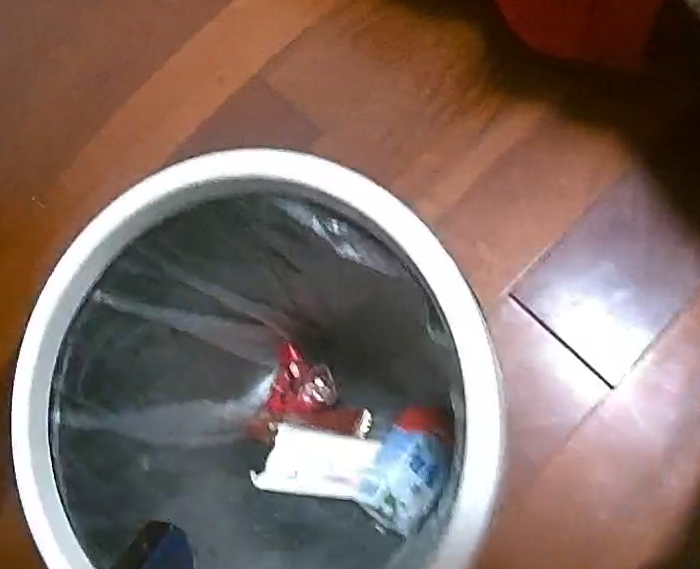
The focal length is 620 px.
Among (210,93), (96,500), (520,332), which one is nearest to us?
(96,500)

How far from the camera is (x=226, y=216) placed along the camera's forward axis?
1.013 ft

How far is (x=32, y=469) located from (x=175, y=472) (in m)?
0.122

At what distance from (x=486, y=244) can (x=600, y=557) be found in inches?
11.07

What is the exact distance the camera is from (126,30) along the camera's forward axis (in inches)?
28.47

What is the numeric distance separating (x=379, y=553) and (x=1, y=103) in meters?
0.788

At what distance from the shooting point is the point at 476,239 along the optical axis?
1.723 ft

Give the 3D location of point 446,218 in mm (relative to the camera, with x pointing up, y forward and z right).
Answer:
(59, 538, 84)

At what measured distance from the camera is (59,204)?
67.1cm

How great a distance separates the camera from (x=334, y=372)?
47.6 cm

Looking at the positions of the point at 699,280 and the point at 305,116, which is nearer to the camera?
the point at 699,280

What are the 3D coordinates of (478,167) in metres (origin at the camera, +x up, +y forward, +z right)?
(0.107, 0.542, 0.113)

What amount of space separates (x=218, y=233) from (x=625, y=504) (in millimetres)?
369

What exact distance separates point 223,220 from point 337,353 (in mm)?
188

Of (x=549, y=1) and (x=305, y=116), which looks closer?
(x=549, y=1)

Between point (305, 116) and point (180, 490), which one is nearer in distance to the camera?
point (180, 490)

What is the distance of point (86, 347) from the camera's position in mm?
317

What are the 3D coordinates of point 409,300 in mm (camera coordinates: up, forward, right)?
(-8, 289, 28)

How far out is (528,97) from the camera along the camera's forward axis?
21.54 inches

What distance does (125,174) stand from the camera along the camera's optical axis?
0.651m

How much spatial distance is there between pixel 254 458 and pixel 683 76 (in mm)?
521

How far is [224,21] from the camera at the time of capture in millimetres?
676

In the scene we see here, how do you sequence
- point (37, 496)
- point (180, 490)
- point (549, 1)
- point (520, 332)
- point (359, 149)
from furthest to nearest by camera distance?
point (359, 149), point (520, 332), point (549, 1), point (180, 490), point (37, 496)
